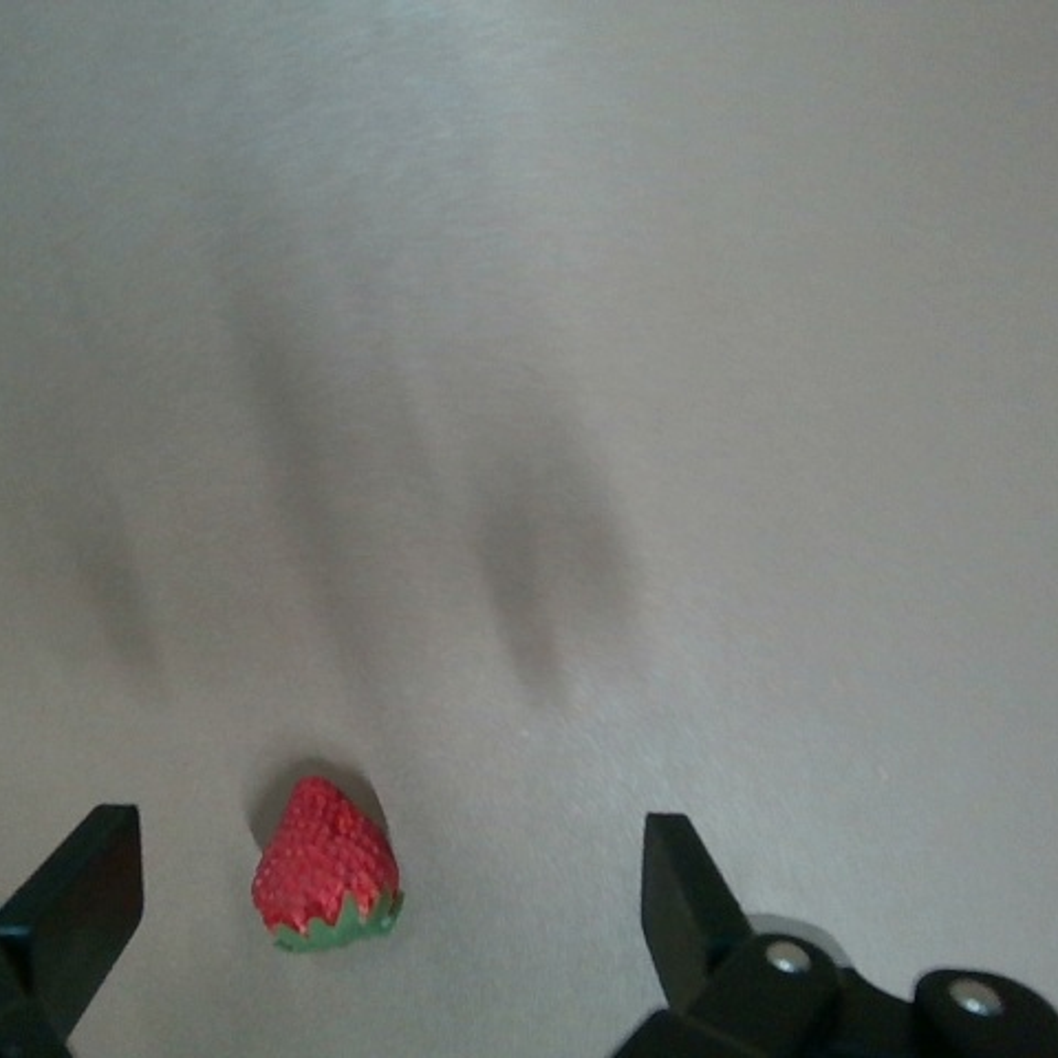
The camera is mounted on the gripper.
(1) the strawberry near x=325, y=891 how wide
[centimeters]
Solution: 3.4
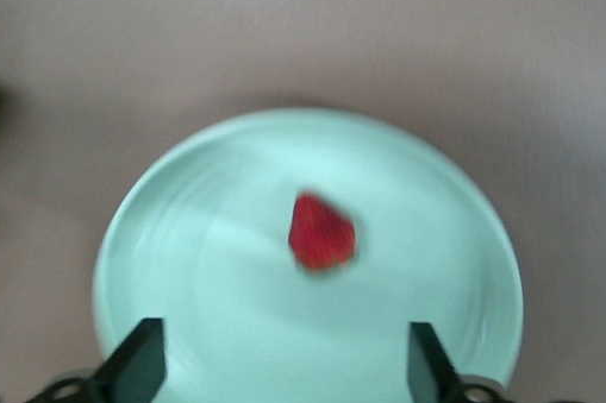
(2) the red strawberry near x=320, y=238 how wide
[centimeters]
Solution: 3.0
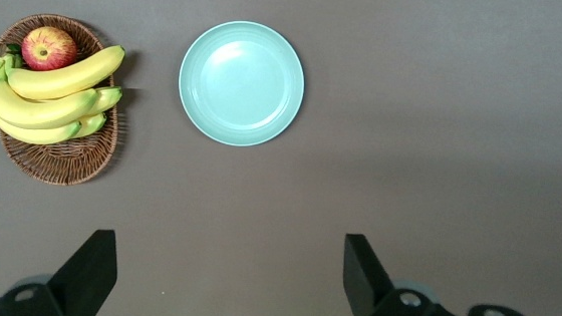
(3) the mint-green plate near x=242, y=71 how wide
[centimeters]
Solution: 19.8
